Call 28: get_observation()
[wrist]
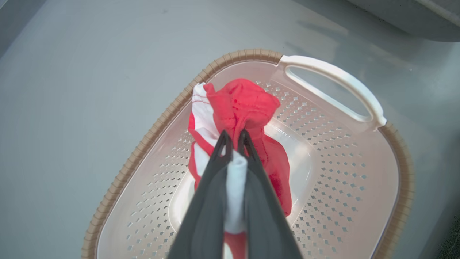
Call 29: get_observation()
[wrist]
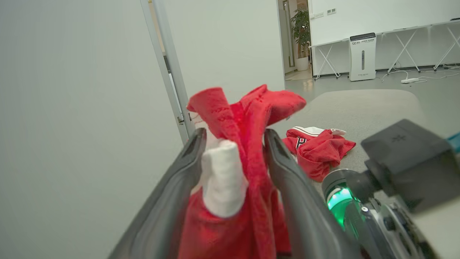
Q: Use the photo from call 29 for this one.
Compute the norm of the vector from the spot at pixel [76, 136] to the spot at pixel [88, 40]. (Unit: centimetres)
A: 25.3cm
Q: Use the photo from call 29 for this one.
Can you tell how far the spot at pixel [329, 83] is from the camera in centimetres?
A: 285.0cm
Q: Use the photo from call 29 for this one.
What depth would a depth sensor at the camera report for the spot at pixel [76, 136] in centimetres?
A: 45.8cm
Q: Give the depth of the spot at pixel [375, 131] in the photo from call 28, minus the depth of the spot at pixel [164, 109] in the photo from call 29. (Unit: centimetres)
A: -47.3cm
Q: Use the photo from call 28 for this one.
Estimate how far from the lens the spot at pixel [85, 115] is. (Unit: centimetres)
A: 30.8cm
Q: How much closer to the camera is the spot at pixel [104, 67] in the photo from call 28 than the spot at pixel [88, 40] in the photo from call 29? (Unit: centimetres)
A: 13.4cm
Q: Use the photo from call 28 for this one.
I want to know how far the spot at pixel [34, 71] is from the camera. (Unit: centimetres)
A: 31.7cm
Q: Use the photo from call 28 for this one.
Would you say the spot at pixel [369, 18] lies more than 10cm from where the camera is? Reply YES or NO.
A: YES
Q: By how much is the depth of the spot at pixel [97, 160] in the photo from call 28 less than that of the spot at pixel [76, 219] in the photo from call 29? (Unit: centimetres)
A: 17.1cm
